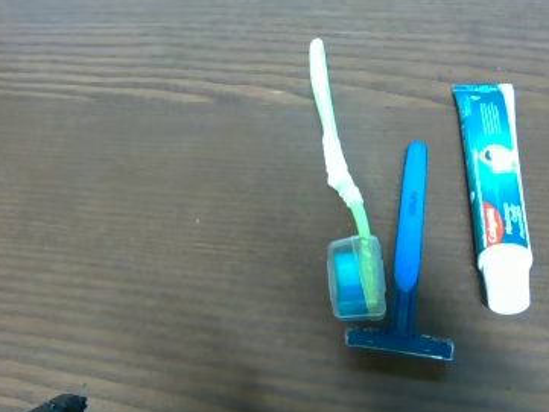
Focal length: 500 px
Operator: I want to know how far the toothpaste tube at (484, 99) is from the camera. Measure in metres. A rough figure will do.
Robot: 0.26 m
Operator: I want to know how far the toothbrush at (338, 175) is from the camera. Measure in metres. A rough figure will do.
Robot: 0.25 m
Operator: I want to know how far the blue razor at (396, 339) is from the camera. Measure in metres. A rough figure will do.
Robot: 0.19 m
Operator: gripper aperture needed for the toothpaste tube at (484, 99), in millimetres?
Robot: 22 mm
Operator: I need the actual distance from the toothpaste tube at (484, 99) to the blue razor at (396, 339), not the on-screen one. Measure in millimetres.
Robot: 141 mm
